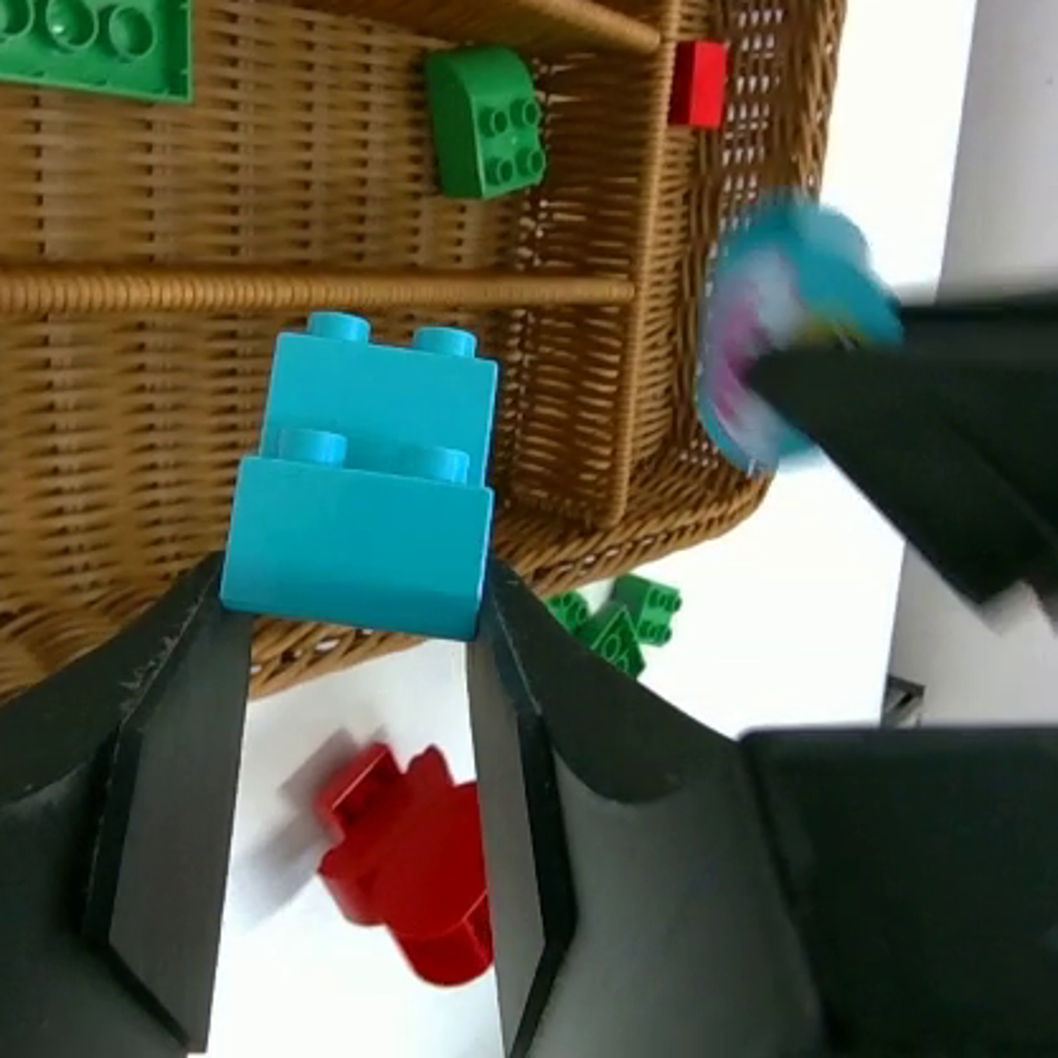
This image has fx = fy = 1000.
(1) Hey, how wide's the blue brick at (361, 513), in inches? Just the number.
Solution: 1.2
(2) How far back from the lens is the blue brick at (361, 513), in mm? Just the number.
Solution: 124
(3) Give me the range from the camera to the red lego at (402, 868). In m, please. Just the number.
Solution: 0.337
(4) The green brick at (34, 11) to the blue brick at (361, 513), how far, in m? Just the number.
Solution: 0.170
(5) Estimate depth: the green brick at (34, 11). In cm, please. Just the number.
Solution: 22.8
